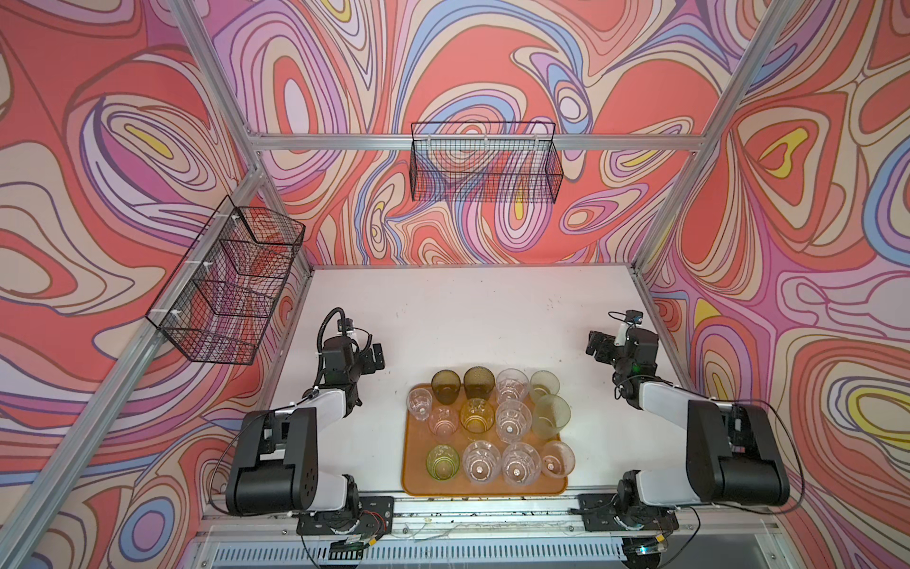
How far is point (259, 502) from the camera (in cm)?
42.7
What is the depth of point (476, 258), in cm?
126.2
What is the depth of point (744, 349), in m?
0.807
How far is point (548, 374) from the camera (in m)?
0.881
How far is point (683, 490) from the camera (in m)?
0.524
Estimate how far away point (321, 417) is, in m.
0.558
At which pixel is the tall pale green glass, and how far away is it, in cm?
(550, 414), 87.6 cm
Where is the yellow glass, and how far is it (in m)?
(477, 416), 0.879 m
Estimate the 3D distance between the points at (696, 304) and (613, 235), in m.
0.340
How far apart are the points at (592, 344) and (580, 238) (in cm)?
45.9
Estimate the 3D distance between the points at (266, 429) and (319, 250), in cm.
83.7
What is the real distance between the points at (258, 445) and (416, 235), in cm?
83.8
